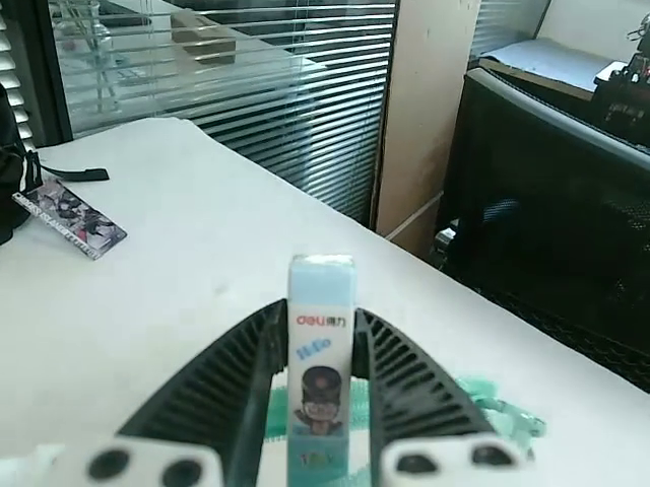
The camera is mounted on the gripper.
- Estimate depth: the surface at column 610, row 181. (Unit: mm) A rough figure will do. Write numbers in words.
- four hundred forty-five millimetres
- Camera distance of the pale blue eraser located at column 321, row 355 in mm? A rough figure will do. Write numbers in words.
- one hundred twenty-seven millimetres
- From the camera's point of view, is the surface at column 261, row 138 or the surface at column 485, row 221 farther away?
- the surface at column 261, row 138
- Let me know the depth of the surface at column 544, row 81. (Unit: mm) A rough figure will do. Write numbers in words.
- one thousand four hundred thirty-two millimetres
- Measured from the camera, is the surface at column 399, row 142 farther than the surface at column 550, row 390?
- yes
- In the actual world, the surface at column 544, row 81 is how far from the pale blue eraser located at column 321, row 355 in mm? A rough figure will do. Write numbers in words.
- one thousand five hundred fifty-seven millimetres
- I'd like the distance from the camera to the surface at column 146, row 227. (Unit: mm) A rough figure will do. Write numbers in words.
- five hundred nine millimetres
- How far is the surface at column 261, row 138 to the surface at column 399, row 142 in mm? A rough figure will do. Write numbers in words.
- four hundred sixty-two millimetres
